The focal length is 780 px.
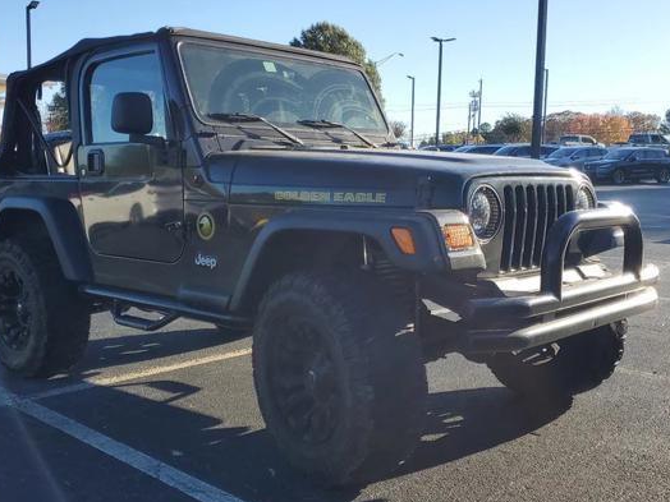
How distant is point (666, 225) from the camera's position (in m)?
15.7

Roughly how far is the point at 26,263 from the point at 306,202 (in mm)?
2430

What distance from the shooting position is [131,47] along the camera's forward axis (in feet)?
14.9

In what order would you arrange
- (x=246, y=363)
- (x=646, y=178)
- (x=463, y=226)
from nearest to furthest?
(x=463, y=226) < (x=246, y=363) < (x=646, y=178)

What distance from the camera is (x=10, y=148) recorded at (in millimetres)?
5642

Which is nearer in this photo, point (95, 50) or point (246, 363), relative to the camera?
point (95, 50)

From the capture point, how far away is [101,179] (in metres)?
4.68

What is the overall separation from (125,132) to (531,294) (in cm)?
224

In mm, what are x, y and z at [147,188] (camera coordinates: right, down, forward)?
(-1044, -349, 4370)

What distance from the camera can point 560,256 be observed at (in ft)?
11.0

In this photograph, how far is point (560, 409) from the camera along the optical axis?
15.1 feet

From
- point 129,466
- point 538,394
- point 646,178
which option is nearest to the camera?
point 129,466

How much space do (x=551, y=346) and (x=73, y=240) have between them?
9.73ft

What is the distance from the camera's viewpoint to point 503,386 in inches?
202

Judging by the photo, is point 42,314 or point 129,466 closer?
point 129,466

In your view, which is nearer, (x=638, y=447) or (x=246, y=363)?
(x=638, y=447)

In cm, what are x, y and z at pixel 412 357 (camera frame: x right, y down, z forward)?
(32, 44, 328)

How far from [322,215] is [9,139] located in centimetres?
322

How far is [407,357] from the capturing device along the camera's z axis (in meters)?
3.27

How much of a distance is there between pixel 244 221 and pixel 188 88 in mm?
903

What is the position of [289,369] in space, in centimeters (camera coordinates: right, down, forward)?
(-21, 55, 366)

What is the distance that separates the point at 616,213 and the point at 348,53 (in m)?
21.2

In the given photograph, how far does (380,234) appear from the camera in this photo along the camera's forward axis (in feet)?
10.5
